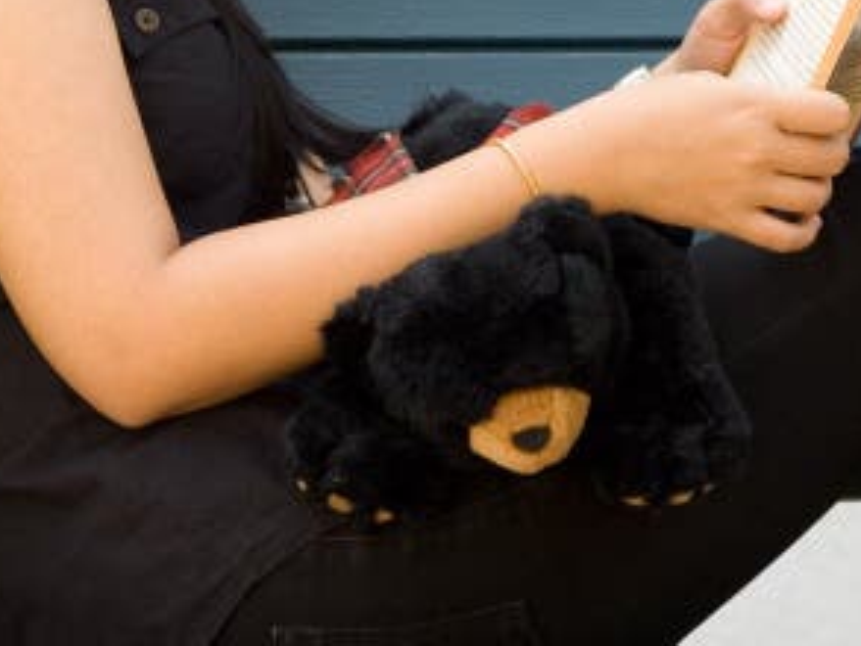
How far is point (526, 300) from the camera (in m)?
4.509
